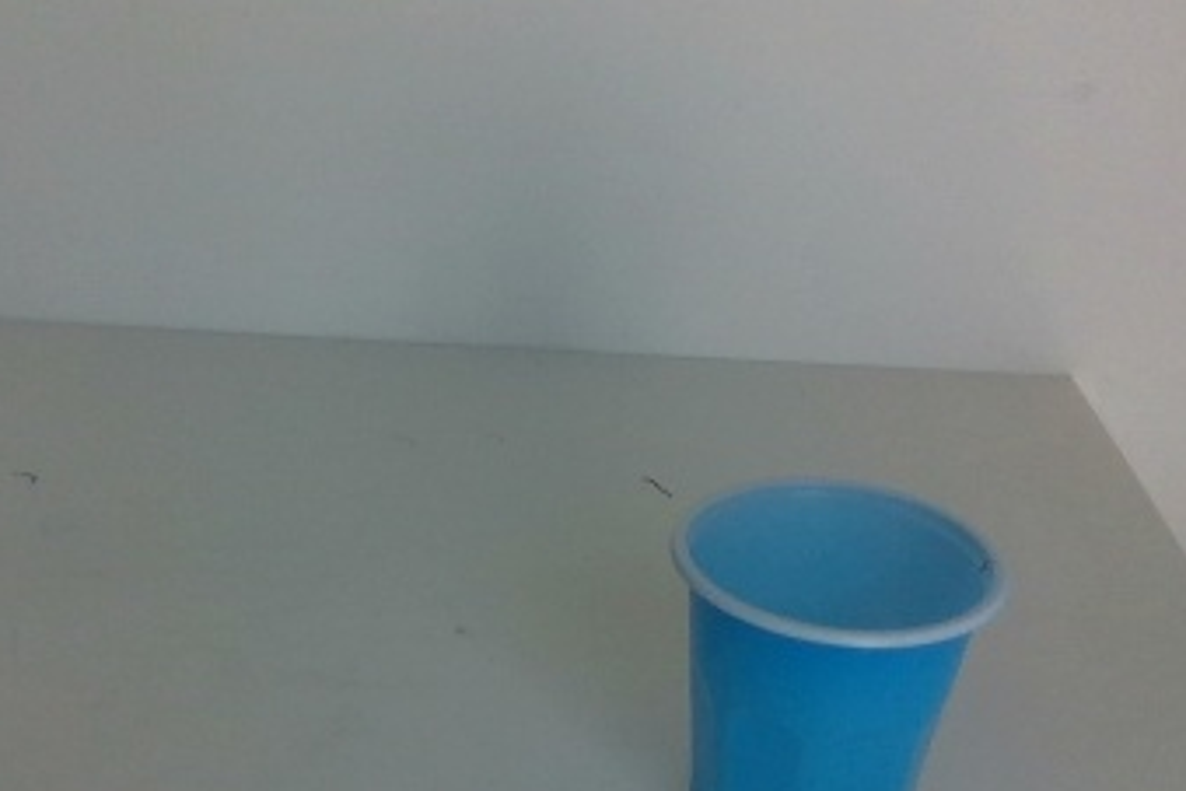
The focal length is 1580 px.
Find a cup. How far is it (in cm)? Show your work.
Location: (837, 684)
Endpoints: (692, 625), (932, 730)
Apparent size = sqrt((932 - 692)^2 + (730 - 625)^2) = 262 px
Physical size: about 5.6 cm
Distance from the camera = focal length * physical size / apparent size = 1580 * 5.6 / 262 = 33.8 cm
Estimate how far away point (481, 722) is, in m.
0.42
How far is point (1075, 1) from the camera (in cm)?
56.2
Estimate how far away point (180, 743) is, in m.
0.40
